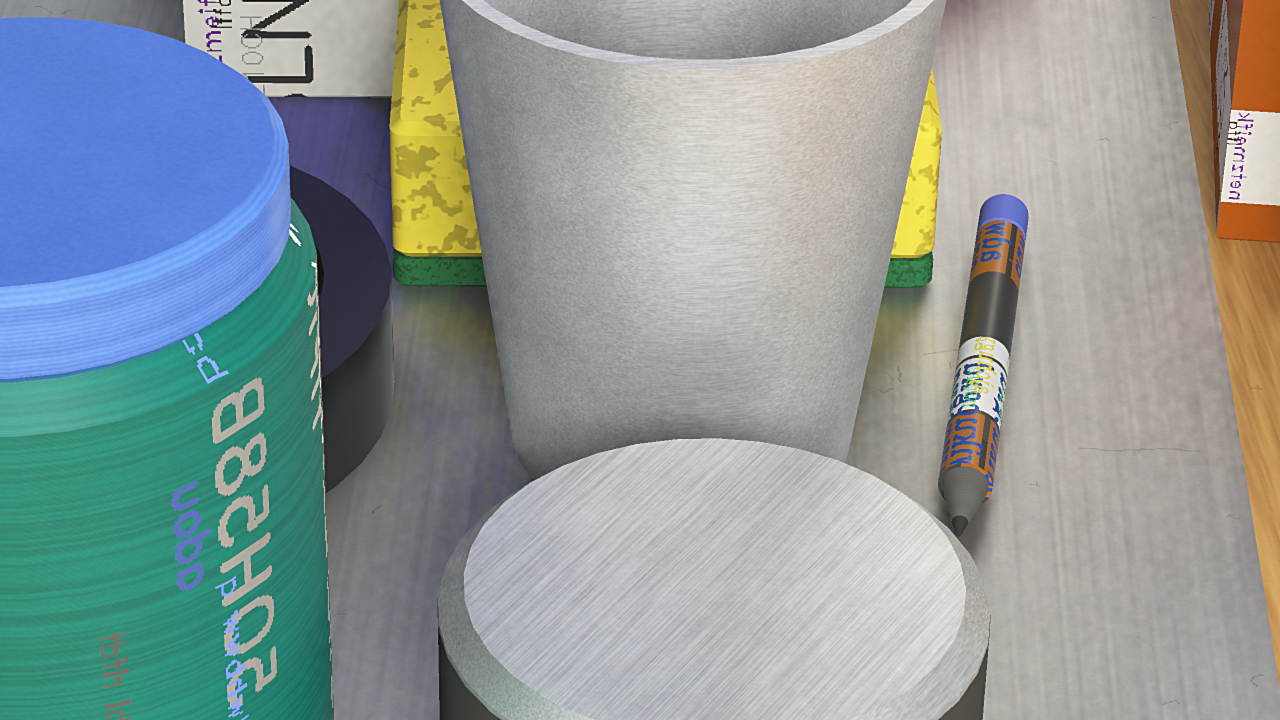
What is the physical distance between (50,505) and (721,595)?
0.118m

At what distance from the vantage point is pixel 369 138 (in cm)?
77.0

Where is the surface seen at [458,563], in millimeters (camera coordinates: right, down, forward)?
(-28, 31, 596)

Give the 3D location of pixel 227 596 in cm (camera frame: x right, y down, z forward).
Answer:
(-5.8, 3.3, 53.7)

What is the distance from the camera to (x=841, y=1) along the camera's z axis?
66.5cm

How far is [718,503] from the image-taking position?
1.992 feet

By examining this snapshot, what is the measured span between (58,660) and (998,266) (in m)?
0.245

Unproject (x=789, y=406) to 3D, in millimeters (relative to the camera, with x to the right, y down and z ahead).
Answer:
(25, 8, 648)

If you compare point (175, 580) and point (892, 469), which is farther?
point (892, 469)

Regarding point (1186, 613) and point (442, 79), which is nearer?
point (1186, 613)

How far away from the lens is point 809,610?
58.4cm

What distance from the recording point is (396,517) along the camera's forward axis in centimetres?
66.2

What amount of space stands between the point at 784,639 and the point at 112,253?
12.9 cm

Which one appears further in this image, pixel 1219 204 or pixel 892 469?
pixel 1219 204

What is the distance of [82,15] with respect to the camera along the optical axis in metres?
0.810

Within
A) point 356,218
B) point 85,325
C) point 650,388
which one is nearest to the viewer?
point 85,325

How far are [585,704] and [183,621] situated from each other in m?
0.065

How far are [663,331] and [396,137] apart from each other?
0.096m

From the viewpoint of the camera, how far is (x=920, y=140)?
27.84 inches

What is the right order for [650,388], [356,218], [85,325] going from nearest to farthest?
[85,325] → [650,388] → [356,218]

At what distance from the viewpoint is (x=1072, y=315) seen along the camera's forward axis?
2.359 ft

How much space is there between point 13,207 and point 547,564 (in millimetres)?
116

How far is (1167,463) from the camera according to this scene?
0.679 m
